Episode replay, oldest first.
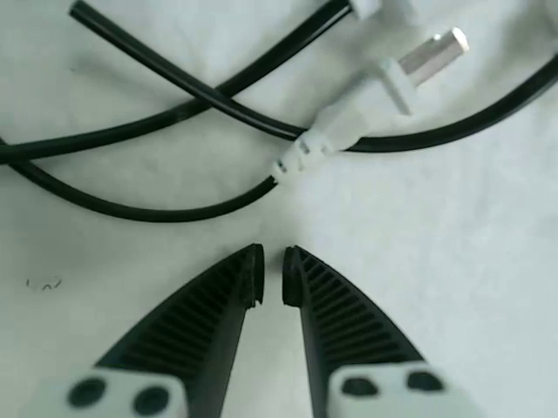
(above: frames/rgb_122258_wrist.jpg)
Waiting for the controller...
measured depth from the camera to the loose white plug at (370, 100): 8.7 centimetres
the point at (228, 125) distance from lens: 10.8 centimetres
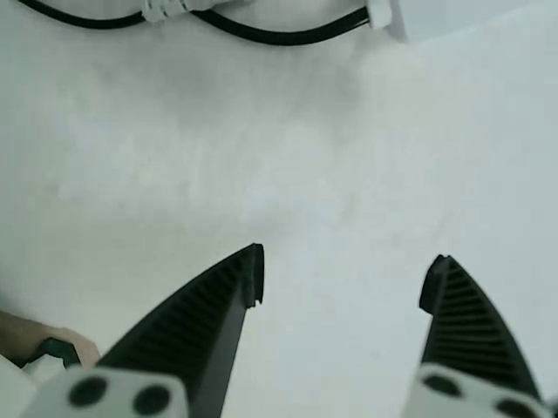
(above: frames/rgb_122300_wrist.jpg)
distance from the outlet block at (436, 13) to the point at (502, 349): 10.7 centimetres
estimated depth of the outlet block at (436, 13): 13.2 centimetres
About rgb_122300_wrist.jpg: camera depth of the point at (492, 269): 20.0 centimetres
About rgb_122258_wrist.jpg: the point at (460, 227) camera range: 11.9 centimetres
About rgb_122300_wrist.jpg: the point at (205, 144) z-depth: 16.7 centimetres
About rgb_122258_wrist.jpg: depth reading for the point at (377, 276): 12.4 centimetres
